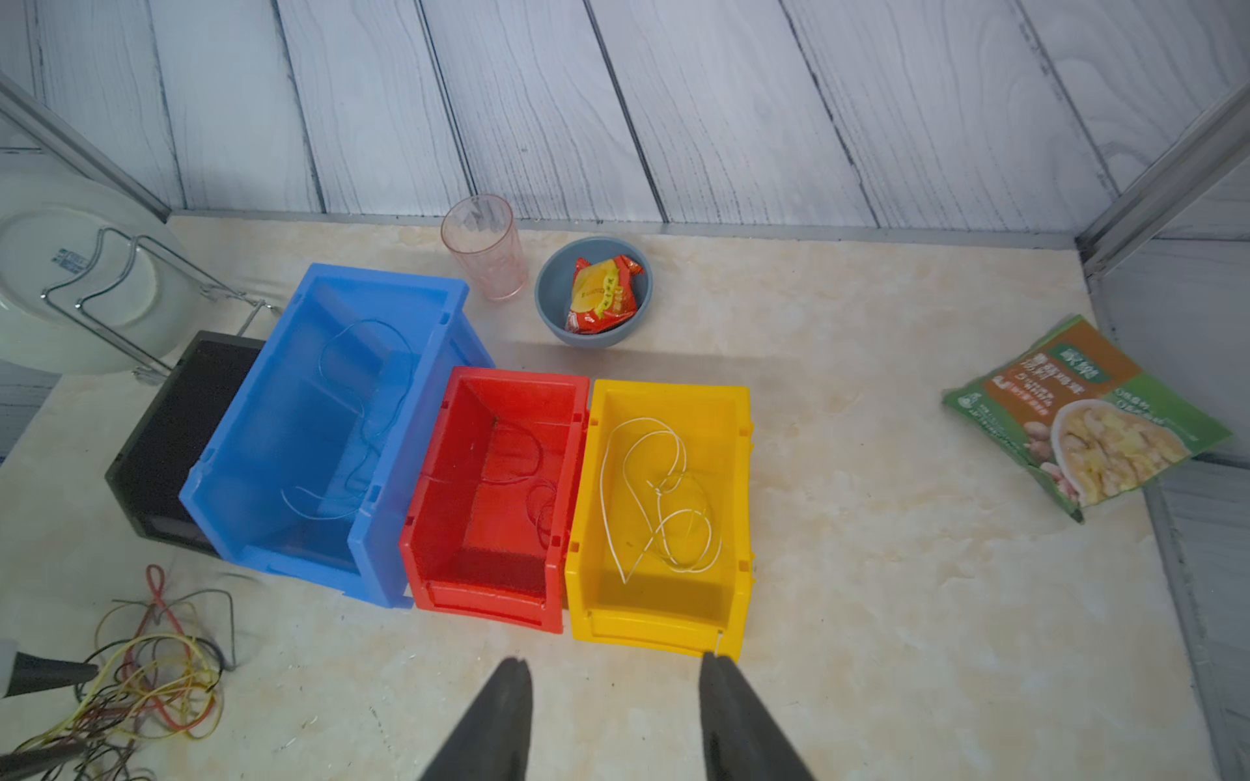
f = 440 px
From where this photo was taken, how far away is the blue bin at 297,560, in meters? 0.343 m
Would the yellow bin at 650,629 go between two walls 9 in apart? yes
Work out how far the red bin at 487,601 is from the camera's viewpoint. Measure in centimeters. 32.8 cm
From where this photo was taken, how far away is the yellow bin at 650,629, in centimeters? 30.9 cm
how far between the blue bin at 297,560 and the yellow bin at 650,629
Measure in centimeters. 27.8 cm
